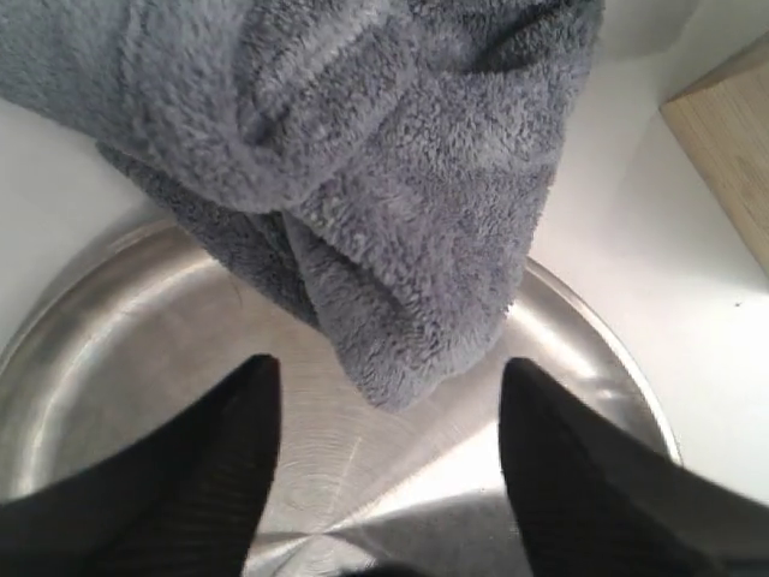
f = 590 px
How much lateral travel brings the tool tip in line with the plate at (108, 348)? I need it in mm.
Left: 101 mm.
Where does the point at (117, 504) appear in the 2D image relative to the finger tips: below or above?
Below.
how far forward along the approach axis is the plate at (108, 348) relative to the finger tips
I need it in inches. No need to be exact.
Approx. 4 in.
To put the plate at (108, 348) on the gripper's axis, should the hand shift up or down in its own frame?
Down.
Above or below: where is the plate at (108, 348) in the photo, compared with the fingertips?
Above.
